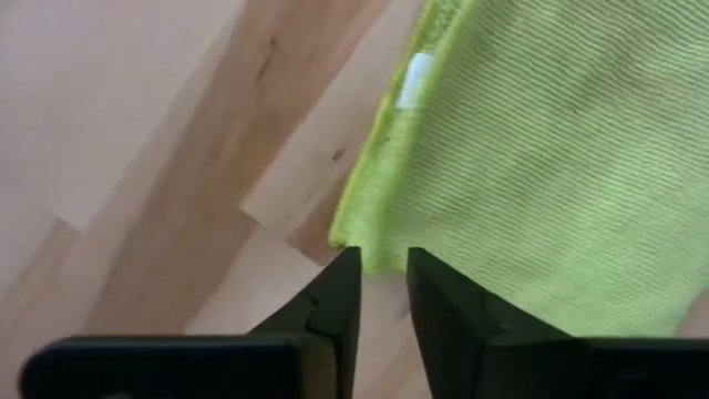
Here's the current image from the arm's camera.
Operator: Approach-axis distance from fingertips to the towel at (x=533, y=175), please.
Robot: 4.3 cm
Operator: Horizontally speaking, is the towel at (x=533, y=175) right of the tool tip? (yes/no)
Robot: yes
